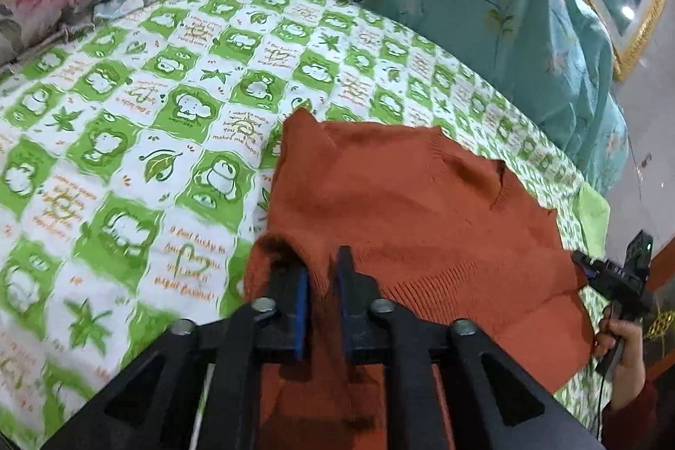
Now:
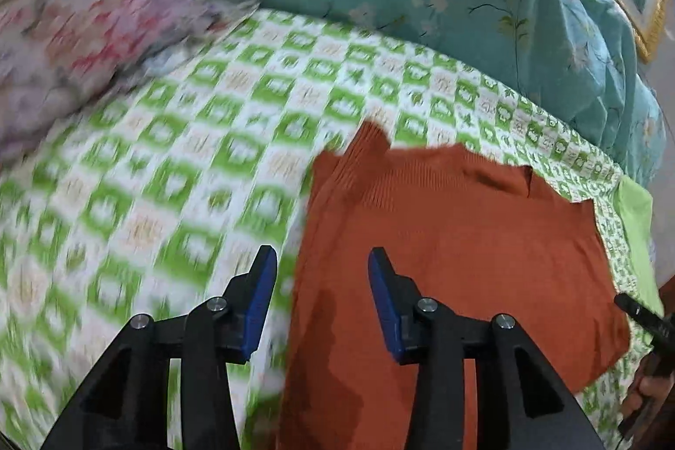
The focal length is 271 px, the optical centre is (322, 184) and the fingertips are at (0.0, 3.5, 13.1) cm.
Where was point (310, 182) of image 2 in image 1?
[274, 153]
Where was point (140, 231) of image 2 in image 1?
[59, 203]
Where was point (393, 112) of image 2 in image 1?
[369, 85]
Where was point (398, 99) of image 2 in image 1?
[373, 72]
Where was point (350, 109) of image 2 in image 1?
[322, 75]
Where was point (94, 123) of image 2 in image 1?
[29, 71]
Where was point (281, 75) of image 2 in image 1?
[247, 31]
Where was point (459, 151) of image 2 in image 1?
[435, 136]
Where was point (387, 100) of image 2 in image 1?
[363, 72]
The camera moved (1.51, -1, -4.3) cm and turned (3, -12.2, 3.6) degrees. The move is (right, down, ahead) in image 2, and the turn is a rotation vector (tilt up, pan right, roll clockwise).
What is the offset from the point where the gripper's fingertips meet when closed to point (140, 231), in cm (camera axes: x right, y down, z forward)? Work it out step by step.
Same point in image 1: (59, 203)
Lens distortion: too large to triangulate
Depth by eye ≈ 15.9 cm
Right of the camera ≈ -12.9 cm
Down from the camera ≈ 3.3 cm
Offset = (right, down, depth) − fingertips = (-12.9, 3.3, 15.9) − (0.0, 3.5, 13.1) = (-12.9, -0.2, 2.8) cm
Is that point where the fingertips would close? no
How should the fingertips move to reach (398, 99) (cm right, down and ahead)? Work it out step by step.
Same point in image 1: (373, 72)
Lens distortion: small
With the camera's turn undone = (373, 72) rotated by (-3, 12.2, -3.6) degrees = (427, 77)
Parallax in x = 427 − 398 = 29 px
Pixels from centre = 427 − 322 = 105 px
Depth = (focal length × move right − pixels from centre × move ahead) / parallax = (271 × 1.51 − 105 × (-4.3)) / 29 = (409.21 − (-451.5)) / 29 = 860.71 / 29 = 29.7 cm
Right of the camera ≈ 8.9 cm
Down from the camera ≈ -9.9 cm
Offset = (right, down, depth) − fingertips = (8.9, -9.9, 29.7) − (0.0, 3.5, 13.1) = (8.9, -13.4, 16.6) cm
Is that point where the fingertips would close? no
